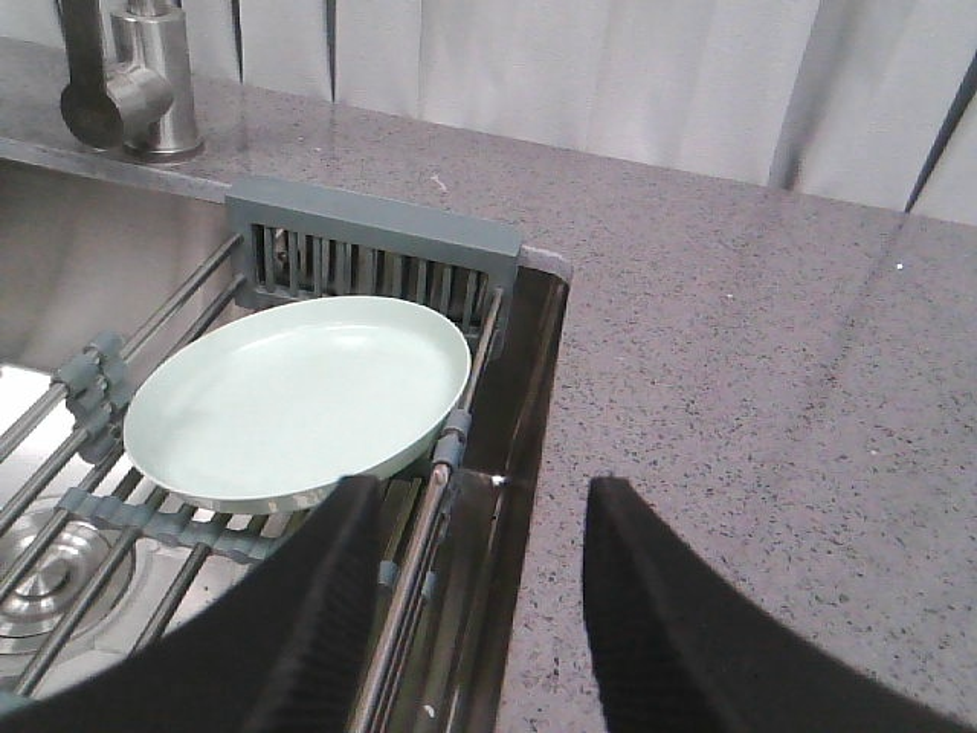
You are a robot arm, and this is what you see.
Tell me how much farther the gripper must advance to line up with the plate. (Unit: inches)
11.4 inches along the approach axis.
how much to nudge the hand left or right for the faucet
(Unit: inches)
Close to 8.3 inches left.
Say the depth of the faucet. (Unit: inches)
The depth is 18.3 inches.
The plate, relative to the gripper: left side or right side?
It's left for the plate.
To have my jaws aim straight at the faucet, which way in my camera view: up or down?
Looks like up.
